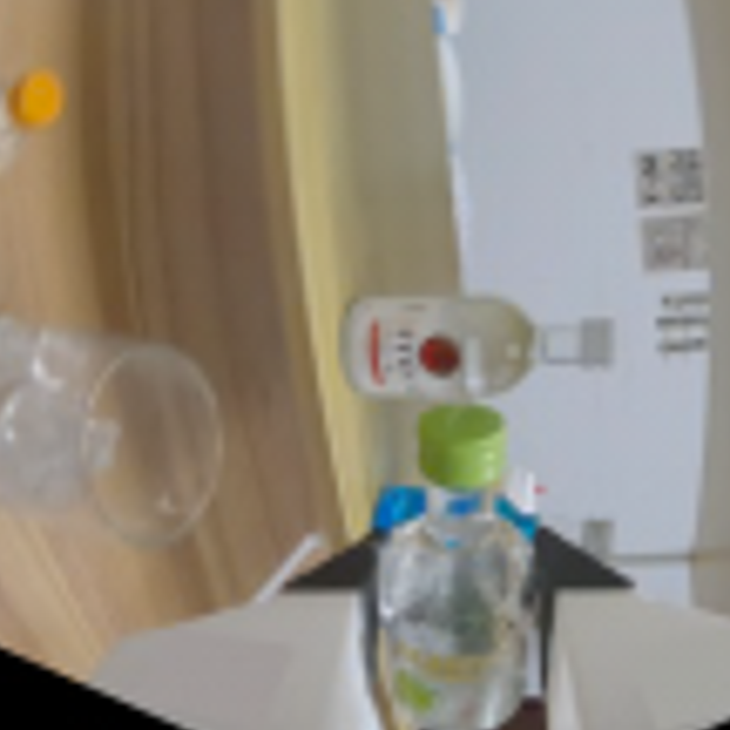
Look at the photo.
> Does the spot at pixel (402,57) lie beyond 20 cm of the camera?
yes
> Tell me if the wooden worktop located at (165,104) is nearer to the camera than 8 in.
no
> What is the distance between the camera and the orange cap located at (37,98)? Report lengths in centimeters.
about 15.4 cm
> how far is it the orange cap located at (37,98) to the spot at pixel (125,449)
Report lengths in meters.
about 0.131 m
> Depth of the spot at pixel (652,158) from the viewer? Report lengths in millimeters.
about 1656 mm
